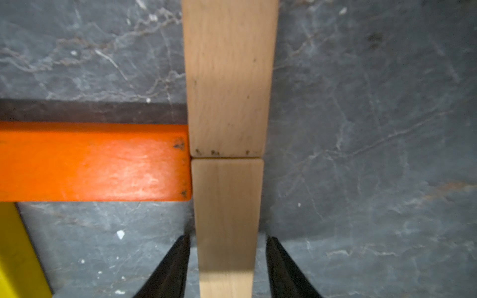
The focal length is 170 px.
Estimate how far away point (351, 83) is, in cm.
7.2
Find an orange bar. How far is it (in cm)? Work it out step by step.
Location: (63, 162)
Opposite edges: (95, 123), (95, 200)
Span in pixels = 200 - 123 = 77 px
Physical span ~ 3.1 cm
Depth = focal length * physical span / span in pixels = 170 * 3.1 / 77 = 6.8 cm
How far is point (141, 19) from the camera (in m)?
0.061
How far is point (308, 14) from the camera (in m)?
0.063
